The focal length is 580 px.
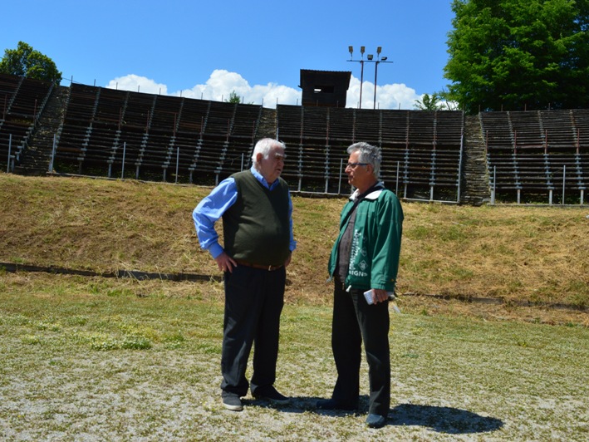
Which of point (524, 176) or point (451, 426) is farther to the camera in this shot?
point (524, 176)

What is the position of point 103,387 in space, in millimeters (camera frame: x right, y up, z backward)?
(-1496, -1304, -4511)

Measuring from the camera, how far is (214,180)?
26.0 m

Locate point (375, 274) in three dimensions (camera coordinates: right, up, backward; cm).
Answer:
(56, -37, -404)

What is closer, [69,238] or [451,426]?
[451,426]

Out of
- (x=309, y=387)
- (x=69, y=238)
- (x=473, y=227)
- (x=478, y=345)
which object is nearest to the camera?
(x=309, y=387)

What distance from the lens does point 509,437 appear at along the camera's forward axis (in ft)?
12.9

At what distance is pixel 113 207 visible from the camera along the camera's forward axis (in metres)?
16.7

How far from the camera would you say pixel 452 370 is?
19.9 ft

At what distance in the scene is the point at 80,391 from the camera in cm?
434

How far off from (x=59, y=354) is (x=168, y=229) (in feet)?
34.0

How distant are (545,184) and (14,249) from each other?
2013 cm

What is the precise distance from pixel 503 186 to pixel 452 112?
25.7ft

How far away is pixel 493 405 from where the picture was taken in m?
4.69

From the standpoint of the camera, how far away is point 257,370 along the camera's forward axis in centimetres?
464

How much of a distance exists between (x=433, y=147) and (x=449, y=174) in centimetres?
278

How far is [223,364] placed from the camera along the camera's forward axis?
4.46 m

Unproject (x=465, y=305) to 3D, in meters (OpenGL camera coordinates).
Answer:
(3.79, -1.87, -12.87)

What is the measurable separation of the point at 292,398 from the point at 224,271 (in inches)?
45.9

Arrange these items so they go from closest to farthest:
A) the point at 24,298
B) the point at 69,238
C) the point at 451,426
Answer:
1. the point at 451,426
2. the point at 24,298
3. the point at 69,238

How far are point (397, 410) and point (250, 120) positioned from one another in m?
27.6

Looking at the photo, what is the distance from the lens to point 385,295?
4013mm

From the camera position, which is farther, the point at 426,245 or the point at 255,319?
the point at 426,245
